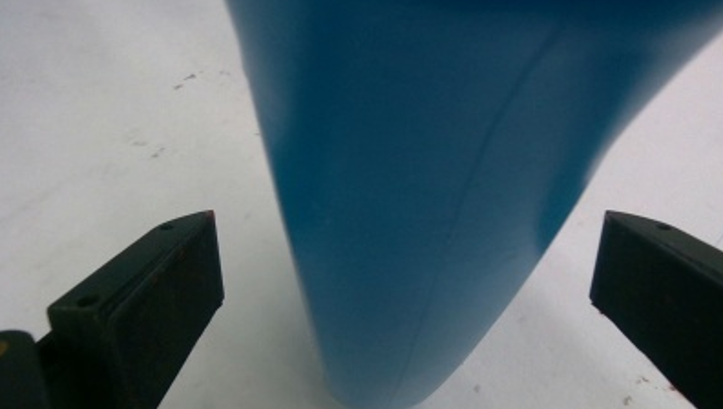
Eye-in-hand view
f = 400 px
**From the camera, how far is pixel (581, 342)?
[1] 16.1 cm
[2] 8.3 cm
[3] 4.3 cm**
1

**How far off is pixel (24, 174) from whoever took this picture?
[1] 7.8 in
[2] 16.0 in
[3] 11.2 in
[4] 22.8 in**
1

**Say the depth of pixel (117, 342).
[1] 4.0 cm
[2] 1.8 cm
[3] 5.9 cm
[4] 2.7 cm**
3

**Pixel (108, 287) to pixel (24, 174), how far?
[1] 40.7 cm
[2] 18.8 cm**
2

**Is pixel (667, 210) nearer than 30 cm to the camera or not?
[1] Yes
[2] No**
1

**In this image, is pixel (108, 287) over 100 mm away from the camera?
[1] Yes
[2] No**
2

